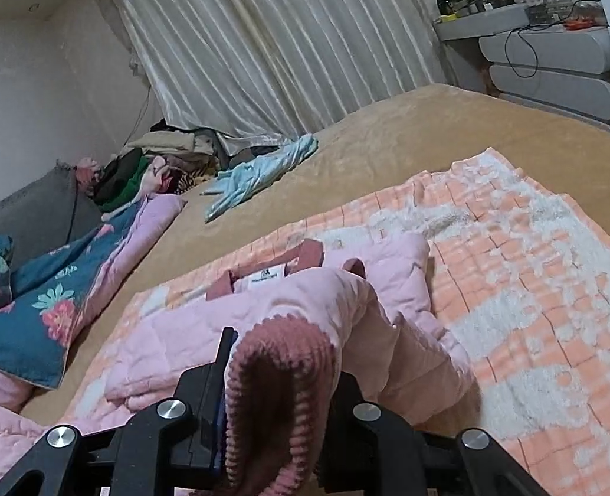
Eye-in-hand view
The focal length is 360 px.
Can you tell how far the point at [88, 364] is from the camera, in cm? 73.7
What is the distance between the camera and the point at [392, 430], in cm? 7.2
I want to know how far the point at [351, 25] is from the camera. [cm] 234.5
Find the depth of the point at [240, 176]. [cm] 138.2
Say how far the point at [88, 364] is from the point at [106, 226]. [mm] 791
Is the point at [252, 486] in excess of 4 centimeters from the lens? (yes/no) yes
